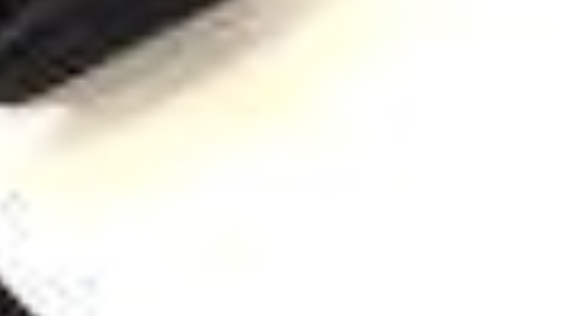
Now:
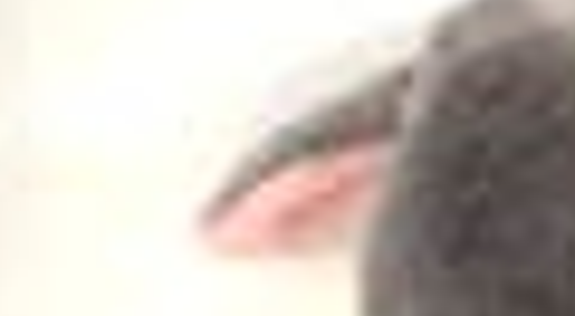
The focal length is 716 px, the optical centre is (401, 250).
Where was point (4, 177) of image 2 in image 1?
out of view
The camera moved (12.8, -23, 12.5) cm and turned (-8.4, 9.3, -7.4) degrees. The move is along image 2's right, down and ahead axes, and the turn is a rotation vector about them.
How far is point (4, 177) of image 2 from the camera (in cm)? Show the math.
Same point in image 1: out of view, so can't triangulate
Depth by eye: about 21.2 cm
